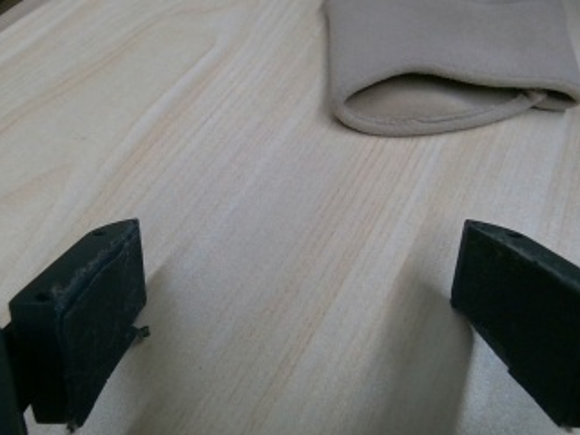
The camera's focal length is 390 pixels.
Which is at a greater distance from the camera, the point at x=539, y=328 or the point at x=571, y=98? The point at x=571, y=98.
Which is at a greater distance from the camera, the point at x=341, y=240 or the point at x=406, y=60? The point at x=406, y=60.
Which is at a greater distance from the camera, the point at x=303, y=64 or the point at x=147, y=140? The point at x=303, y=64.
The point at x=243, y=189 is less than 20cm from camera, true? Yes.
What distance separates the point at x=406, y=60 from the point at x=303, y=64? 3.7cm.
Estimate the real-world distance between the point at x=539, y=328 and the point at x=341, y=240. 5.3cm.
